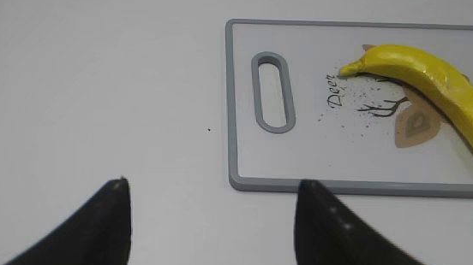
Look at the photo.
Question: If the gripper's fingertips can travel only 21 inches, is the plastic banana within reach? Answer yes or no.
Answer: Yes

Question: gripper left of the board located at 363,134? Answer yes or no.
Answer: Yes

Question: Which vertical direction in the image is the board located at 363,134 from the plastic banana? Answer up or down.
Answer: Down

